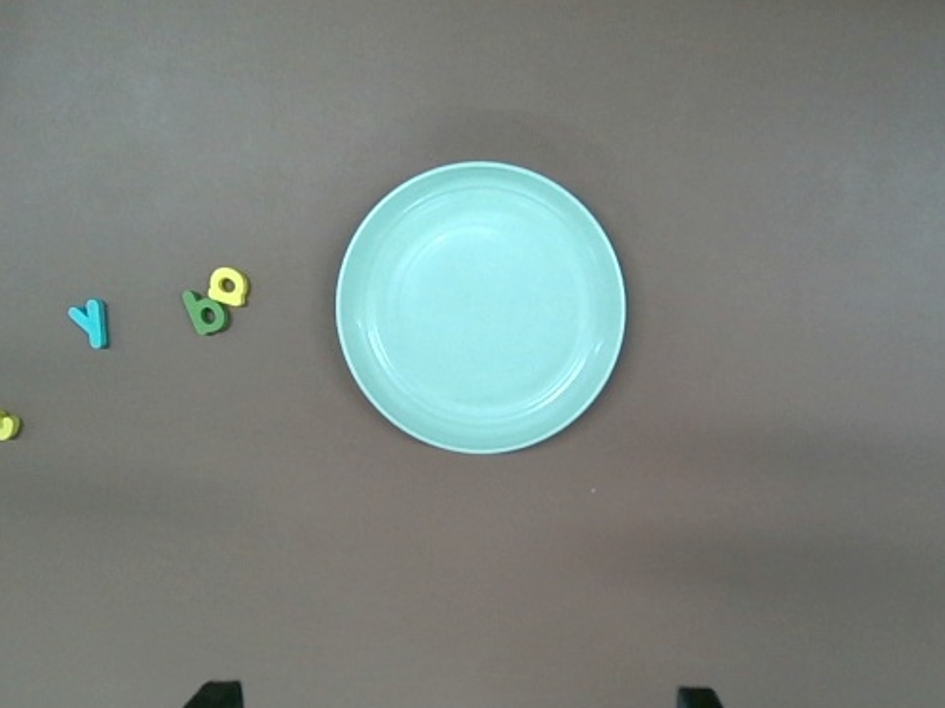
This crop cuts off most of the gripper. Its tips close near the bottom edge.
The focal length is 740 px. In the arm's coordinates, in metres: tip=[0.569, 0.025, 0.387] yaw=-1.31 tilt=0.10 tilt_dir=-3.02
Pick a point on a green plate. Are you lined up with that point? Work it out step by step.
Green plate: at (479, 285)
Where the gripper would land: (502, 406)
Error right in the picture ≈ -0.015 m
Error up in the picture ≈ 0.087 m
Picture right, in the arm's axes = (cos(yaw), sin(yaw)) = (cos(-1.31), sin(-1.31)) = (0.258, -0.966)
Picture up, in the arm's axes = (-sin(yaw), cos(yaw)) = (0.966, 0.258)
Move = error right × picture right + error up × picture up = -0.015 × (0.258, -0.966) + 0.087 × (0.966, 0.258) = (0.080, 0.037) m
Target = tip + move = (0.569, 0.025) + (0.080, 0.037) = (0.649, 0.062) m
Distance to move = √(0.080² + 0.037²) = 0.088 m
Lined up (within 0.02 m)? 0.088 ≥ 0.02, so no
